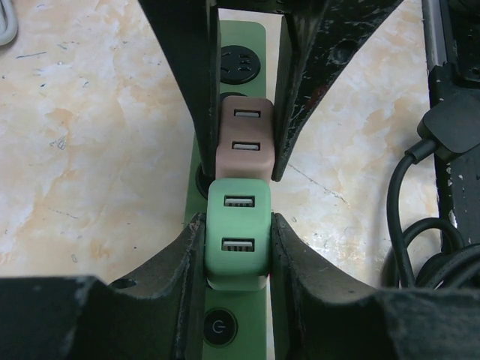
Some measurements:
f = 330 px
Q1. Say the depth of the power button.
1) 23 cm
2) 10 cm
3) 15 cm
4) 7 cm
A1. 3) 15 cm

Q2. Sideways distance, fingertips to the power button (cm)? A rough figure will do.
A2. left by 1 cm

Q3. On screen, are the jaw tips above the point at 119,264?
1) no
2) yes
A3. 2) yes

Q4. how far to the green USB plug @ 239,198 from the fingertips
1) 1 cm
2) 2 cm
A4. 2) 2 cm

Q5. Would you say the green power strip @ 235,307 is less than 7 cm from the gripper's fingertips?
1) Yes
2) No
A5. 1) Yes

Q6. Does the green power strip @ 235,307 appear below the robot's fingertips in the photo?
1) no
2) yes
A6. 2) yes

